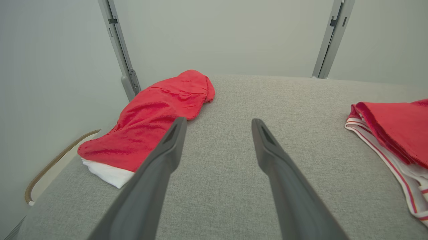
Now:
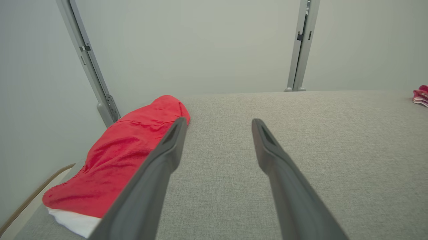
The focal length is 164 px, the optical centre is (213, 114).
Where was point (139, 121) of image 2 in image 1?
[168, 89]
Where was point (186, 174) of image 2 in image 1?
[211, 142]
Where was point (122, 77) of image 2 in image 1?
[146, 52]
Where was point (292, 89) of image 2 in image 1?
[318, 76]
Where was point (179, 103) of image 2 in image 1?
[205, 77]
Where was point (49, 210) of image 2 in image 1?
[83, 161]
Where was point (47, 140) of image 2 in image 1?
[75, 105]
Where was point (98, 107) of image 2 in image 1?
[122, 80]
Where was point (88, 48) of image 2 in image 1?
[115, 21]
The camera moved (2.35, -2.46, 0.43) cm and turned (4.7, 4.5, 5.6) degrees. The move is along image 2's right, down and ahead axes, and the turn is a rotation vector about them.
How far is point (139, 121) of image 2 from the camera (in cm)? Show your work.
In image 1: (168, 89)
Lens distortion: small
Without the rotation = (168, 89) rotated by (-4.7, -4.5, -5.6) degrees = (153, 107)
Parallax in x = 153 - 139 = 14 px
Pixels from centre = 153 - 213 = -60 px
Depth = (focal length × move right - pixels from centre × move ahead) / parallax = (164 × 2.35 - (-60) × 0.43) / 14 = (385.4 - (-25.8)) / 14 = 411.2 / 14 = 29.4 cm
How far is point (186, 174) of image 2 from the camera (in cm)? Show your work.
In image 1: (211, 142)
Lens distortion: small
Without the rotation = (211, 142) rotated by (-4.7, -4.5, -5.6) degrees = (201, 157)
Parallax in y = 157 - 174 = -17 px
Pixels from centre = 157 - 114 = 43 px
Depth = (focal length × move down - pixels from centre × move ahead) / parallax = (164 × (-2.46) - 43 × 0.43) / (-17) = (-403.44 - 18.49) / (-17) = -421.93 / (-17) = 24.8 cm
